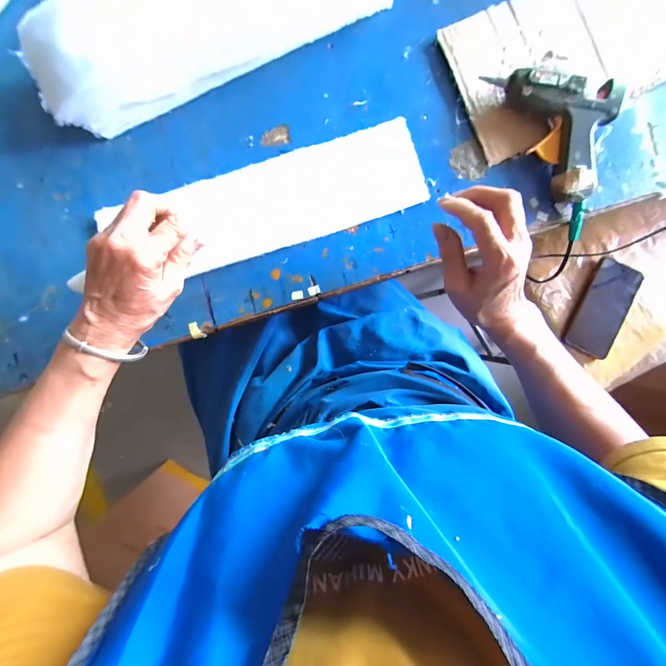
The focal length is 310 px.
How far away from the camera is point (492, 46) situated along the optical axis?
0.320m

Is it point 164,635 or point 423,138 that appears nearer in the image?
point 164,635

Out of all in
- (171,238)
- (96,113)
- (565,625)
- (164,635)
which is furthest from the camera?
(96,113)

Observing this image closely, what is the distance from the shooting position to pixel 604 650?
11.2cm

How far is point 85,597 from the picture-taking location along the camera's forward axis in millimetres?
207

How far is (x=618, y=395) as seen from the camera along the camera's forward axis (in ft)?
2.812

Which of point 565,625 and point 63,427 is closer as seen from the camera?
point 565,625

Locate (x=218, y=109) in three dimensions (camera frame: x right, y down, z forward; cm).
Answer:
(-11.9, -23.3, 32.2)

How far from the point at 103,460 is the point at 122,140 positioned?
1103mm

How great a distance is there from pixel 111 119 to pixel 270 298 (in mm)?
233

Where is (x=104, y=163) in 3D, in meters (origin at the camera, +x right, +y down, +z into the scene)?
(-0.238, -0.176, 0.321)

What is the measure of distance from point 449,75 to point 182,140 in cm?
28.8

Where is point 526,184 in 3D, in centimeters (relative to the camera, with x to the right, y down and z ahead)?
(20.8, -16.0, 33.2)

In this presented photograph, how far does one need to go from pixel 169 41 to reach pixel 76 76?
8.9 cm

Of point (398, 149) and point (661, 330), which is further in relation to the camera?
point (661, 330)

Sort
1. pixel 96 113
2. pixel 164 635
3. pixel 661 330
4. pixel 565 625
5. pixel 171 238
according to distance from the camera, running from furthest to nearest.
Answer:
pixel 661 330, pixel 96 113, pixel 171 238, pixel 164 635, pixel 565 625

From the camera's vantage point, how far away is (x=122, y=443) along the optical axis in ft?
3.555

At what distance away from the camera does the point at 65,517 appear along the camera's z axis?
10.56 inches

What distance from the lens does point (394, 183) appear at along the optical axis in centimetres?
32.4

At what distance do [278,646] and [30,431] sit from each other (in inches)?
9.66

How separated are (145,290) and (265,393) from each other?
18.0cm

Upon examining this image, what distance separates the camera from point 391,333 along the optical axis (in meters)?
0.383

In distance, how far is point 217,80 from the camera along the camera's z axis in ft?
1.034
